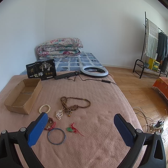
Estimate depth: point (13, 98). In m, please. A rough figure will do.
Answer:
Approx. 0.33 meters.
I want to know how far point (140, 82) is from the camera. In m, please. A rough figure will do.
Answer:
Approx. 1.33 meters.
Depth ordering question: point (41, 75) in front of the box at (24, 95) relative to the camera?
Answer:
No.
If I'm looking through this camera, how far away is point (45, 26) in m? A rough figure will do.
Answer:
Approx. 1.23 meters.
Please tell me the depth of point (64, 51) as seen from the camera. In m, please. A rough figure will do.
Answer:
Approx. 1.17 meters.
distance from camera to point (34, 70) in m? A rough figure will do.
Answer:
Approx. 0.52 meters.
